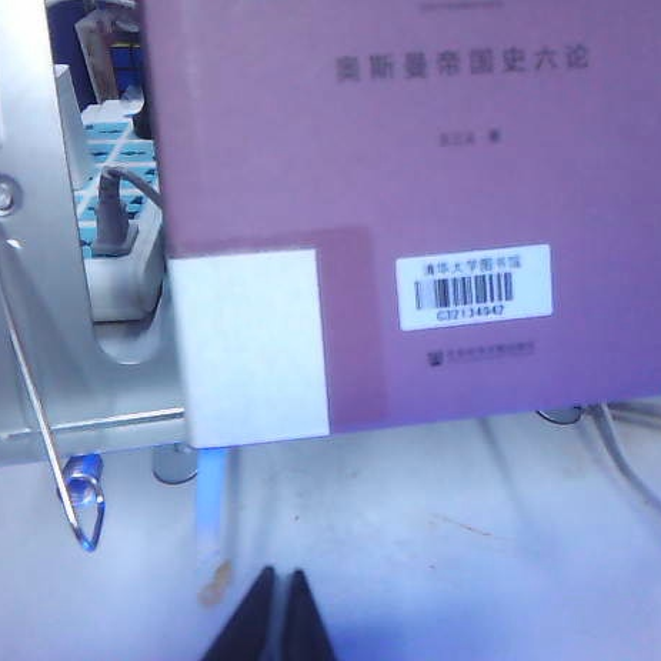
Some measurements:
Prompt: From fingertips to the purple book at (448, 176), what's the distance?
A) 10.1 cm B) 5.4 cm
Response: A)

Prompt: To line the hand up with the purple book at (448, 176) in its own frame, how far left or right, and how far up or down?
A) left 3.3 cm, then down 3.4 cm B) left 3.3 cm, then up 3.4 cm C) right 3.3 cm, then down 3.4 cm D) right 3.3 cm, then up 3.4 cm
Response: D)

